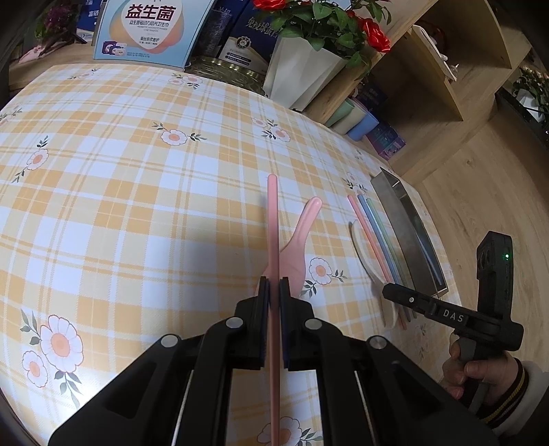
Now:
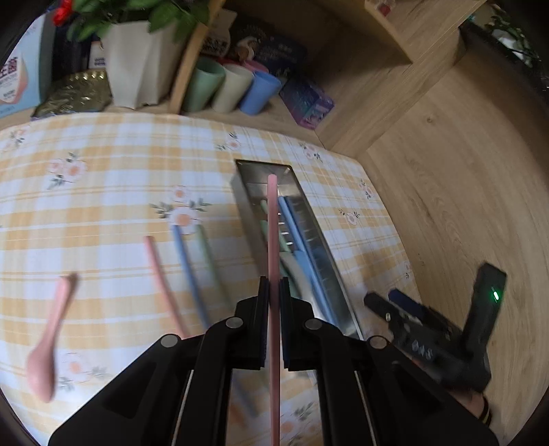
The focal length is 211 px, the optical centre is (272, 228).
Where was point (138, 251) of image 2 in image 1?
[346, 201]
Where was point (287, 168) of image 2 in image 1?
[398, 181]
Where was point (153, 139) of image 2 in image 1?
[322, 137]
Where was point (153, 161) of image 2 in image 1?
[330, 152]
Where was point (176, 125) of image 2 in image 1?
[329, 133]
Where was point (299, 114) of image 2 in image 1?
[380, 146]
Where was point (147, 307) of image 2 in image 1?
[359, 234]
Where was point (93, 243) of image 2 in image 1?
[319, 187]
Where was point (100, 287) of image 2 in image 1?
[332, 214]
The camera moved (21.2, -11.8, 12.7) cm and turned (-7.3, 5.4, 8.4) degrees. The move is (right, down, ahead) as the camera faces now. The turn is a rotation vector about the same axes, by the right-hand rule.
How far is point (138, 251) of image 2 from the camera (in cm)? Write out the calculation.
In image 1: (346, 201)
Lens distortion: too large to triangulate
Depth by eye ≈ 18.4 cm
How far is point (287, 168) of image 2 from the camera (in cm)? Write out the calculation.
In image 1: (398, 181)
Lens distortion: too large to triangulate
Depth by eye ≈ 30.9 cm
